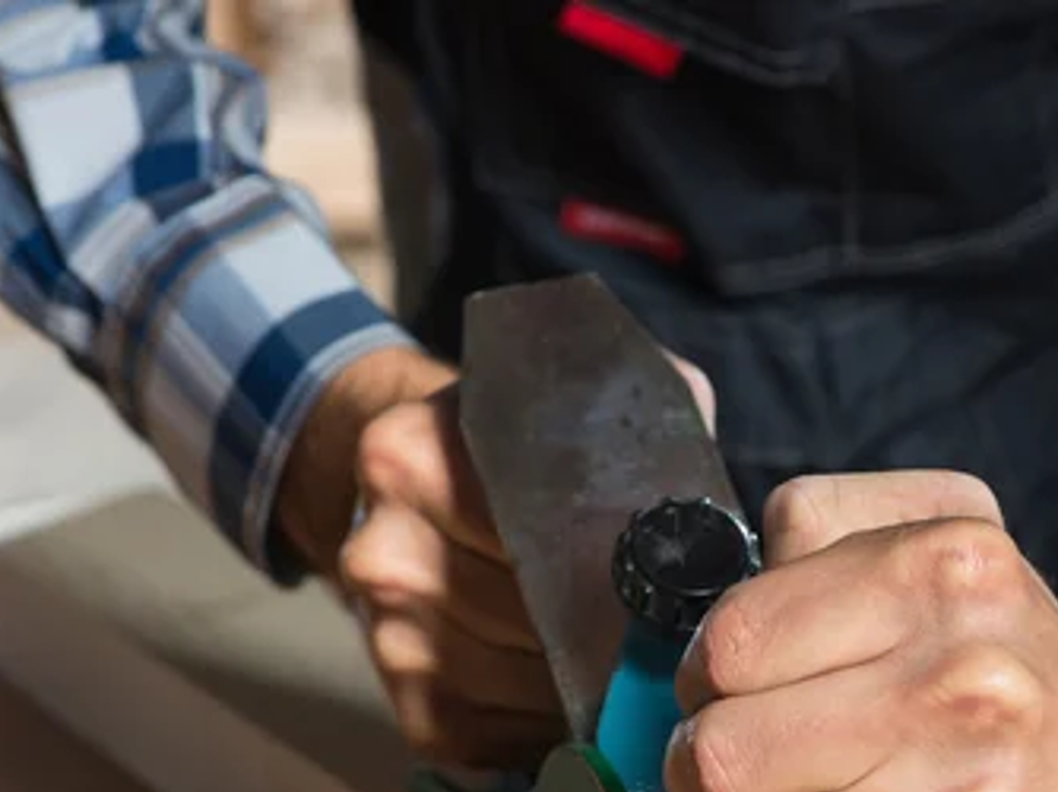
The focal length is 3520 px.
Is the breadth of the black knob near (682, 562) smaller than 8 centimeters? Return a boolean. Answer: True
